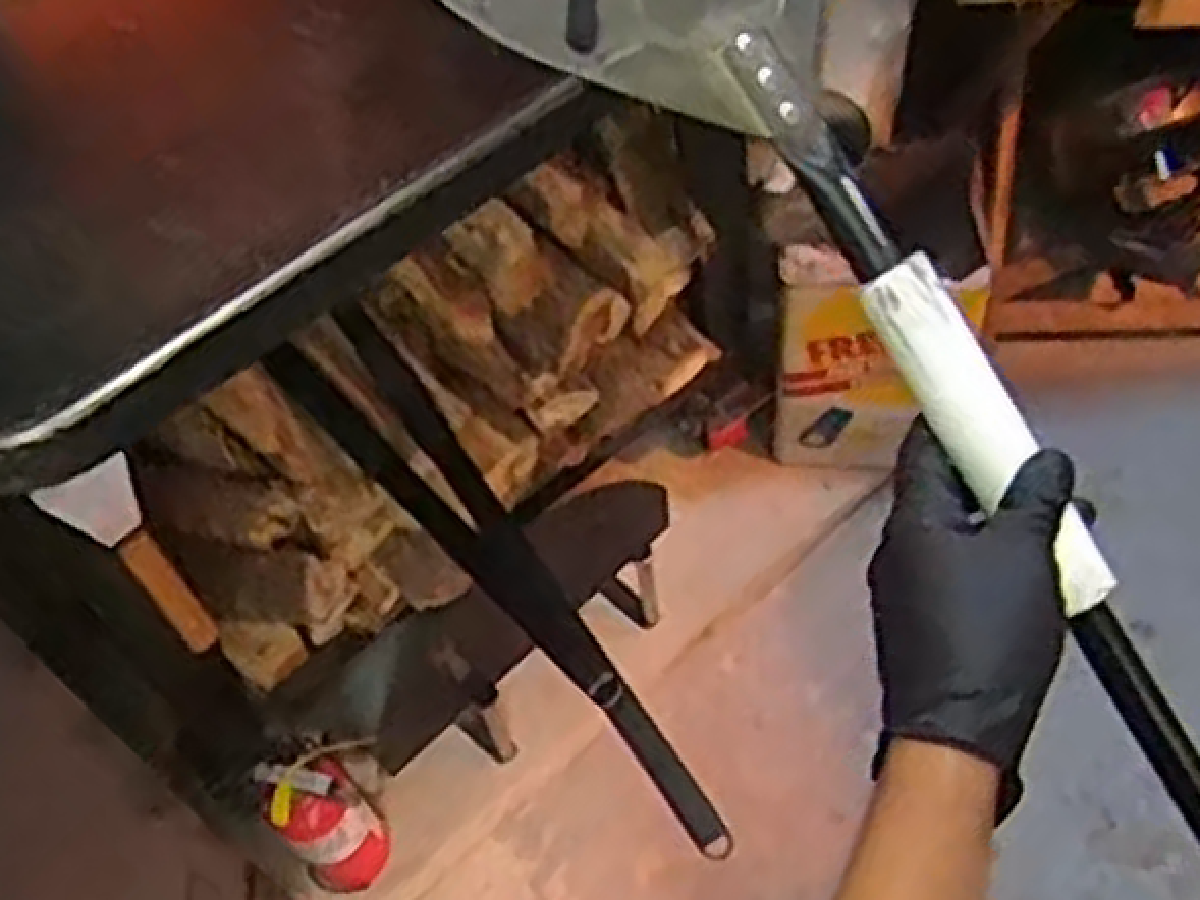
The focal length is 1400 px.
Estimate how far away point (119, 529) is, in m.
1.08
